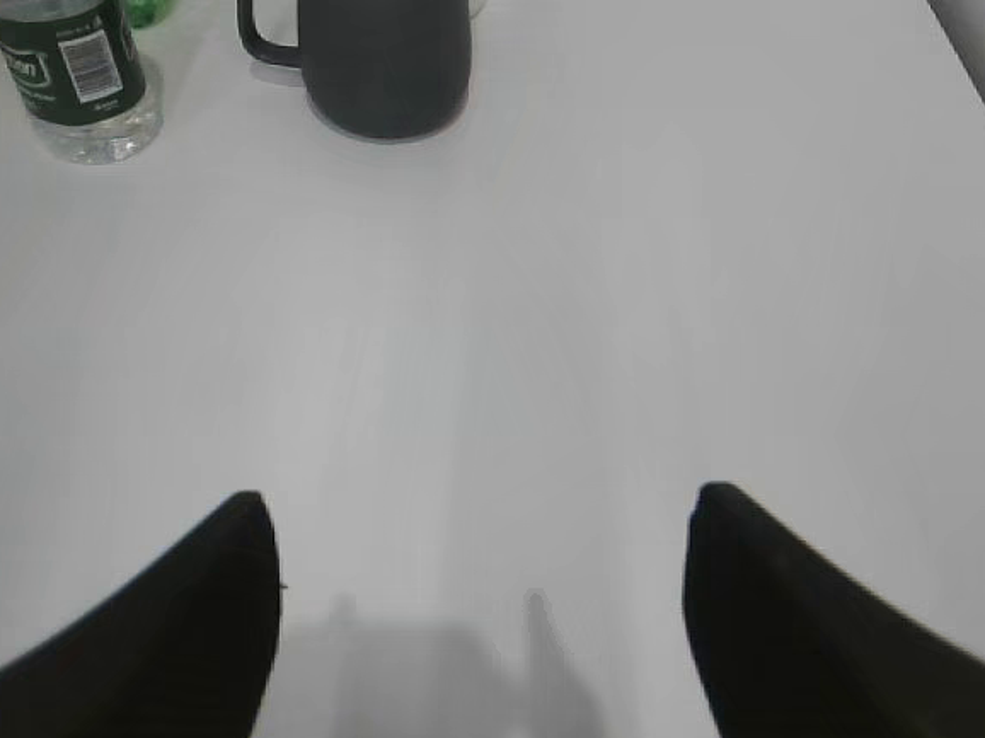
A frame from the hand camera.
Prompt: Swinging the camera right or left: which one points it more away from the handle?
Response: Right

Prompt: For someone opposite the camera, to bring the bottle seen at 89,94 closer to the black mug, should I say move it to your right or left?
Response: Left

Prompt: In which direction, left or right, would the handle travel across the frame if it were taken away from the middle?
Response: Left

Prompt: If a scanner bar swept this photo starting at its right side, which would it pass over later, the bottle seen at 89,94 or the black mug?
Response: The bottle

